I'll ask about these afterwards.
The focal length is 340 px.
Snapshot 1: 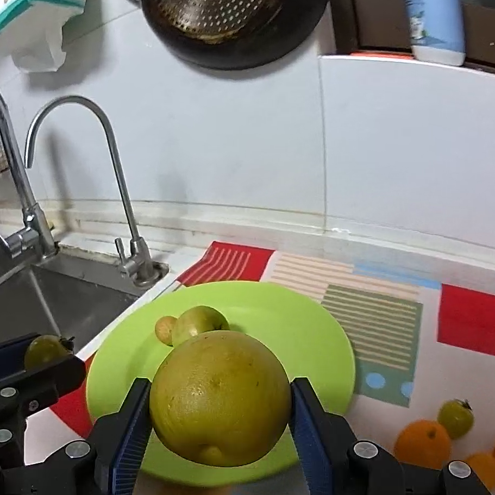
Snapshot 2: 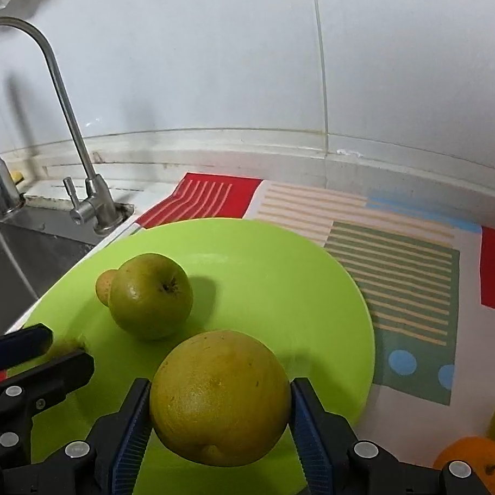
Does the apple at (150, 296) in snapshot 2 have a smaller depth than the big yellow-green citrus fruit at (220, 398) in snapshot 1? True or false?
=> false
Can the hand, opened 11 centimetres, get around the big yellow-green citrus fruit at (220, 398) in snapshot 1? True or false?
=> true
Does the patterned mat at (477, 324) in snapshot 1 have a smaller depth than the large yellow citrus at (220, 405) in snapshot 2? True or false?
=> false
